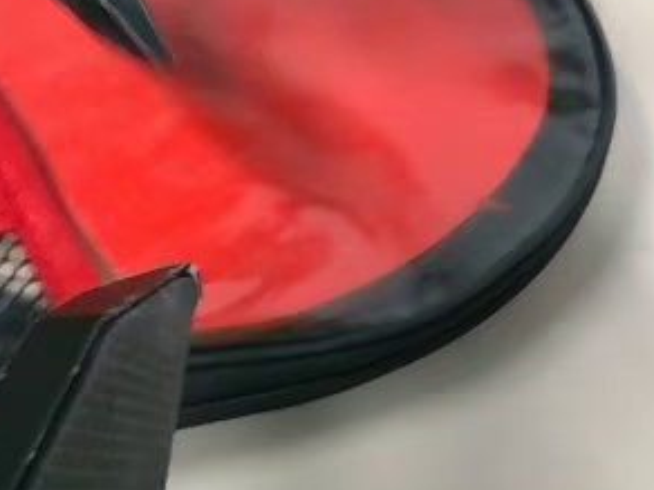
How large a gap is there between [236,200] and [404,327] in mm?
50

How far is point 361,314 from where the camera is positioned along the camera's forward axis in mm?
190

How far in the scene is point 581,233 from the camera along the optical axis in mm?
229

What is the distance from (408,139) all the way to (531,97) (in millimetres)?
36

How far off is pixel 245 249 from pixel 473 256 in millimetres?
51

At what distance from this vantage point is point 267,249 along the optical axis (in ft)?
0.659

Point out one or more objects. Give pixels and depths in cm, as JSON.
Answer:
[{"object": "table tennis paddle", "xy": [296, 106], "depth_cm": 22.3}]

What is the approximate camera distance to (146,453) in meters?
0.088

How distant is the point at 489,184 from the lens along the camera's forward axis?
0.211m

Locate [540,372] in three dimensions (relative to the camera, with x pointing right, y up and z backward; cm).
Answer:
(5.1, -3.0, -20.8)

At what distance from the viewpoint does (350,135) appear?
0.219 meters

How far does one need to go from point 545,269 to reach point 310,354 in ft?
0.234

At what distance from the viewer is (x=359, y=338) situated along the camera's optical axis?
0.188 m

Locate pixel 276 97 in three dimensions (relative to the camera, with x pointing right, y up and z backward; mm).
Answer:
(-12, 38, -225)

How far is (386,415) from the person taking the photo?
0.202m
